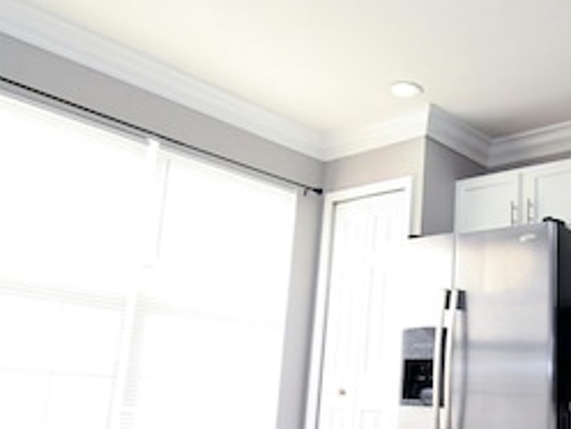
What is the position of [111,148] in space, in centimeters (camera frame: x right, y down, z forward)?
(-80, -30, 359)

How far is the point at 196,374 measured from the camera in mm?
3667

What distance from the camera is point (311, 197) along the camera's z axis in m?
4.25

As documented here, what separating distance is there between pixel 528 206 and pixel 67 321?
7.62ft

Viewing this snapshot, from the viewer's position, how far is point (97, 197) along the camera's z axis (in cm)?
352

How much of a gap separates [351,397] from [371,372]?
0.68 feet

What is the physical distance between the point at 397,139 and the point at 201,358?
1638 millimetres

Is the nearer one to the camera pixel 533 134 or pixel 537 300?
pixel 537 300

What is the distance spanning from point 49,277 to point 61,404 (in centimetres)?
57

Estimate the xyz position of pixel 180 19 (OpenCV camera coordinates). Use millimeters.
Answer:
(-423, -847, 3259)

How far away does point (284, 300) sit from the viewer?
158 inches

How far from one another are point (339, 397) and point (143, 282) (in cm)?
124

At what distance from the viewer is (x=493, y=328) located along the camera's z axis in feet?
9.72

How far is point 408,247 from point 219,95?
1329 mm

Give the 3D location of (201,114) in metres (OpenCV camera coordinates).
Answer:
(-0.41, -0.53, 3.90)

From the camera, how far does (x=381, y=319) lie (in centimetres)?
373

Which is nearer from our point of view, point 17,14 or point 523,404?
point 523,404

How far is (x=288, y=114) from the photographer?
409 centimetres

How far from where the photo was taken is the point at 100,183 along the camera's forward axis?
11.6ft

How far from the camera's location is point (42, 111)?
135 inches

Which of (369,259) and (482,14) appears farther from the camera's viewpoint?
(369,259)
